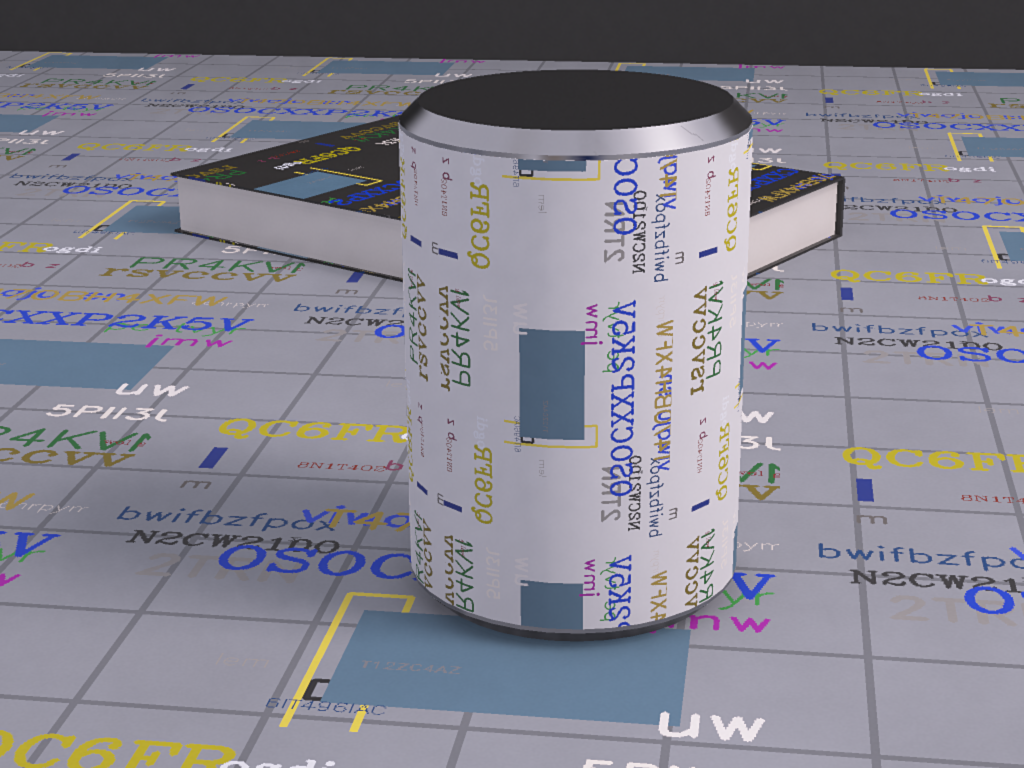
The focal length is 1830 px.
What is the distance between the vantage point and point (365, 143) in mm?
745

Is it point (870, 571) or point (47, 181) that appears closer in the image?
point (870, 571)

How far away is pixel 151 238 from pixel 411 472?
0.326m

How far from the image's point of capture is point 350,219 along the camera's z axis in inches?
25.58

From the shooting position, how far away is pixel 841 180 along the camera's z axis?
0.686 metres

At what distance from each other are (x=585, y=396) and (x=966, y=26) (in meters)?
0.721

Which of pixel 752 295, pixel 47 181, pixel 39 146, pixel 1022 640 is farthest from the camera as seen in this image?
pixel 39 146

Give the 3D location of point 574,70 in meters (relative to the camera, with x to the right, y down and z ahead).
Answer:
(0.014, -0.071, 0.413)

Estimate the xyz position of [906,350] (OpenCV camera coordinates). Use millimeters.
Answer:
(122, -10, 568)

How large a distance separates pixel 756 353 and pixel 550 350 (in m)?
0.214

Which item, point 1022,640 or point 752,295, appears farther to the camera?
point 752,295

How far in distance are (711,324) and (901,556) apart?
0.298 feet

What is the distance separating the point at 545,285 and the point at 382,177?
0.339 metres

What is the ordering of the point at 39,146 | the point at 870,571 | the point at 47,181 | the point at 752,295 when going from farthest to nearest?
the point at 39,146 → the point at 47,181 → the point at 752,295 → the point at 870,571

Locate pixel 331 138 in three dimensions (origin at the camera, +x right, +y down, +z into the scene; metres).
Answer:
(-0.074, -0.101, 0.755)

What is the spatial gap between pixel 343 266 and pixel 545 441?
0.979ft

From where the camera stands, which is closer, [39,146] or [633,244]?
[633,244]

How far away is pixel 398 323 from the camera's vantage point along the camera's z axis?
0.597 meters

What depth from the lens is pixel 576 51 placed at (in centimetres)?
105.3

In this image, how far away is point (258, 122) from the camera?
35.42 inches

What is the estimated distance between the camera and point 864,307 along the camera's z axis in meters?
0.610

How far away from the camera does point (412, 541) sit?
1.342ft

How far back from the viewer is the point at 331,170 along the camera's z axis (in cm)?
70.1
